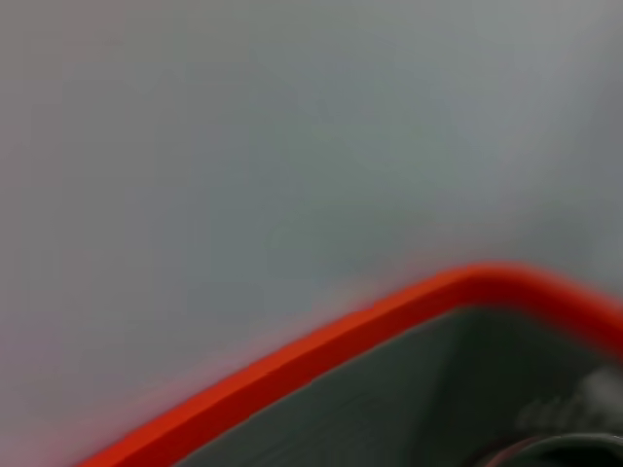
How much distance separates the camera from the surface at column 390, row 326? Answer in a sentence. Answer: Its depth is about 30.5 centimeters.
what depth is the surface at column 107, row 413 at
Tell me briefly. Answer: Approximately 24.1 centimeters.
How far does the camera sit from the surface at column 226, row 226? Tell me briefly. Answer: Around 23.0 centimeters.
How much extra distance from the camera does the surface at column 278, row 440 have compared with the surface at column 95, row 423? Answer in a sentence. Answer: The surface at column 278, row 440 is 5.5 centimeters farther back.
What's the depth of the surface at column 248, row 266 in this frame? Tell me briefly. Answer: 24.6 centimeters.
Say the depth of the surface at column 527, row 398. Tell me briefly. Answer: Somewhere near 35.0 centimeters.
From the surface at column 390, row 326, how far is the surface at column 278, row 440? Answer in a sentence. Answer: They're about 8.0 centimeters apart.
